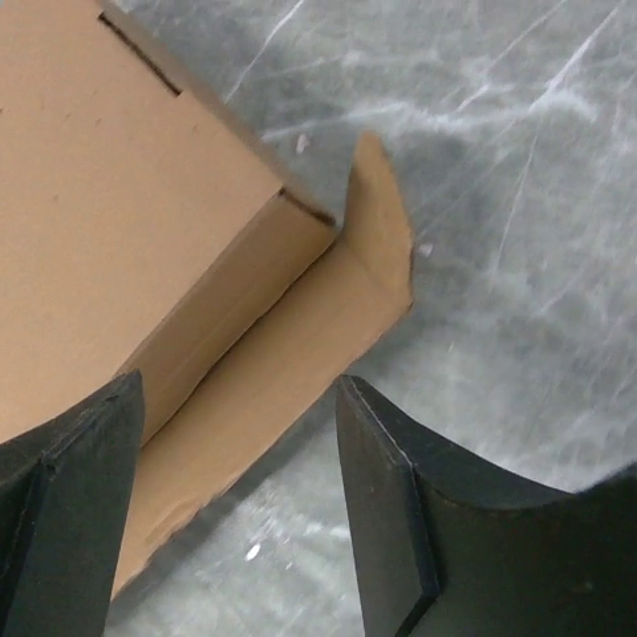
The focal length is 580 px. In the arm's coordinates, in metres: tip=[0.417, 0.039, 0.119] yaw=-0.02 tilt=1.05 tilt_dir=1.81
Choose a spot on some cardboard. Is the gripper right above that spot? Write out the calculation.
Cardboard: at (89, 239)
Where the gripper would land: (356, 388)
Offset right in the picture ≈ -0.090 m
Offset up in the picture ≈ 0.059 m
Picture right, in the arm's axes = (cos(yaw), sin(yaw)) = (cos(-0.02), sin(-0.02)) = (1.000, -0.020)
Picture up, in the arm's axes = (-sin(yaw), cos(yaw)) = (0.020, 1.000)
Move = offset right × picture right + offset up × picture up = -0.090 × (1.000, -0.020) + 0.059 × (0.020, 1.000) = (-0.089, 0.061) m
Goal = tip + move = (0.417, 0.039) + (-0.089, 0.061) = (0.328, 0.100) m
Distance to move = √((-0.089)² + 0.061²) = 0.108 m
Lined up (within 0.02 m)? 0.108 ≥ 0.02, so no
